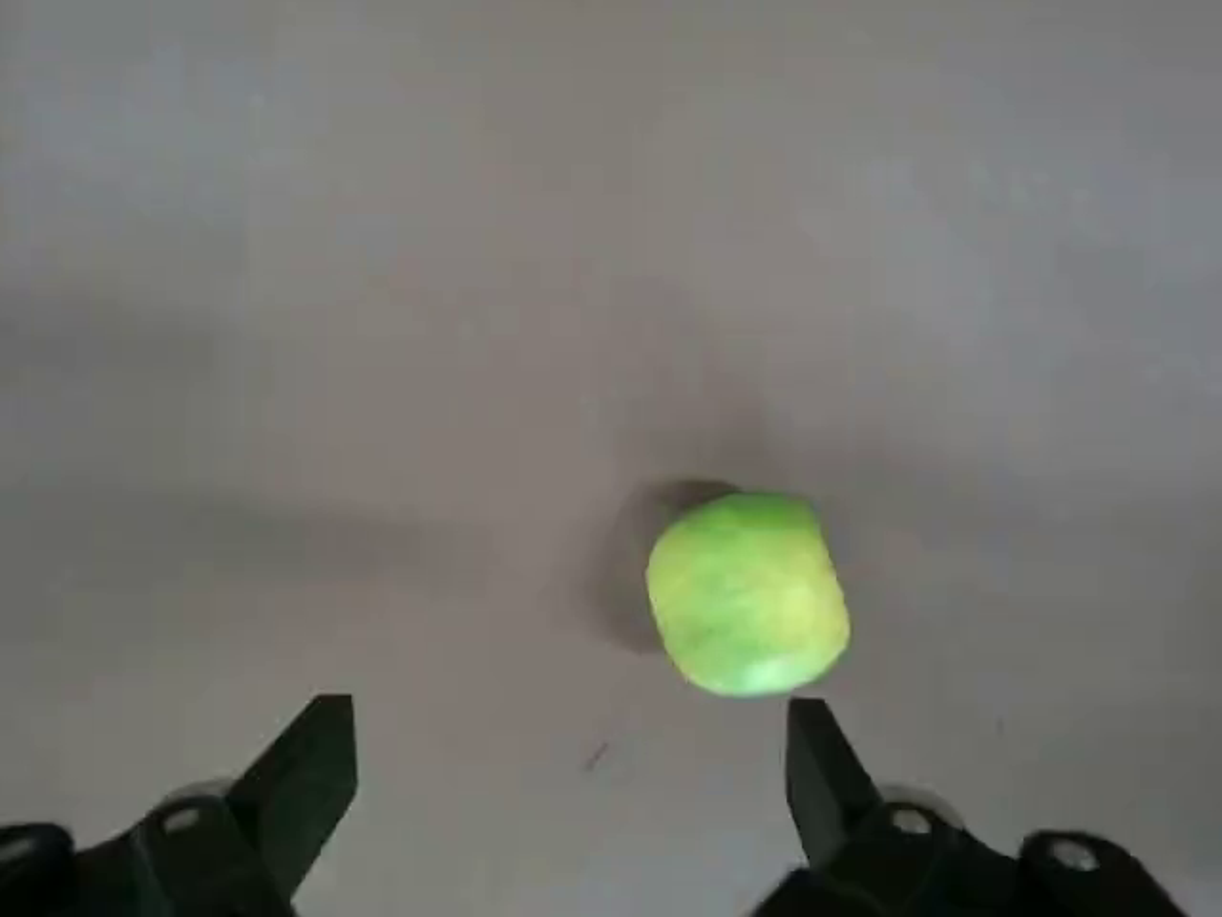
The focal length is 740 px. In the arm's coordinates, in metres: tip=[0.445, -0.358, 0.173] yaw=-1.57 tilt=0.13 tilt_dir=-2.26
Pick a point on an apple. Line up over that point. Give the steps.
Apple: pixel (749, 593)
Going straight down, the gripper lands at: (562, 504)
Gap right in the image ~ 0.066 m
Gap up in the image ~ -0.018 m
Image right, in the arm's axes = (cos(yaw), sin(yaw)) = (cos(-1.57), sin(-1.57)) = (0.001, -1.000)
Image up, in the arm's axes = (-sin(yaw), cos(yaw)) = (1.000, 0.001)
Move = gap right * image right + gap up * image up = 0.066 * (0.001, -1.000) + (-0.018) * (1.000, 0.001) = (-0.018, -0.066) m
Goal = tip + move = (0.445, -0.358) + (-0.018, -0.066) = (0.427, -0.424) m
Length of the move = sqrt((-0.018)**2 + (-0.066)**2) = 0.068 m
Lined up already (within 0.02 m)? 0.068 >= 0.02, so no
